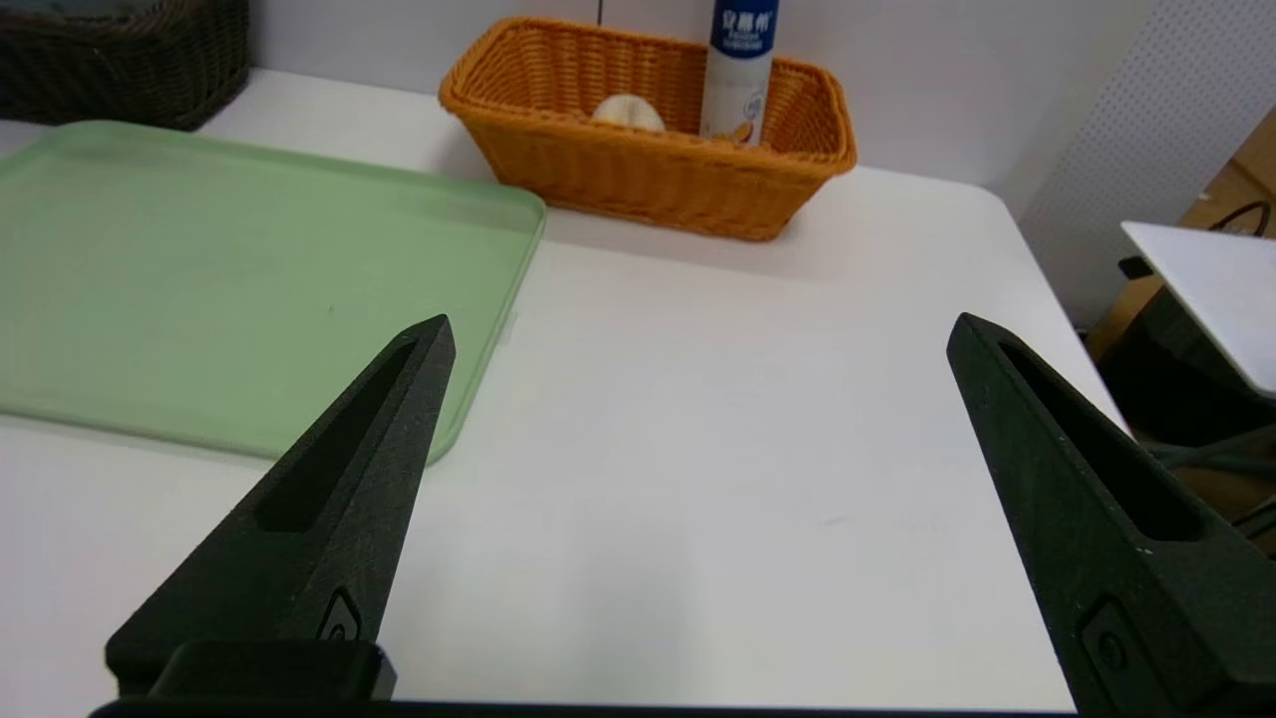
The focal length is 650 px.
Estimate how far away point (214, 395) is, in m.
0.340
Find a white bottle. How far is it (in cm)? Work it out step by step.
Location: (742, 41)
Edges: (707, 66), (769, 73)
Span in the image = sqrt((769 - 707)**2 + (73 - 66)**2) = 62 px
Physical span ~ 4.7 cm
Distance from the camera = focal length * physical span / span in the image = 650 * 4.7 / 62 = 49.3 cm
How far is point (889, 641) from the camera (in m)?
0.291
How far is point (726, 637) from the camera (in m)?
0.283
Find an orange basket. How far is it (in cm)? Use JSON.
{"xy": [542, 68], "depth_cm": 56.9}
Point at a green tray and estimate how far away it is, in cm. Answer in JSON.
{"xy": [219, 265], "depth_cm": 41.2}
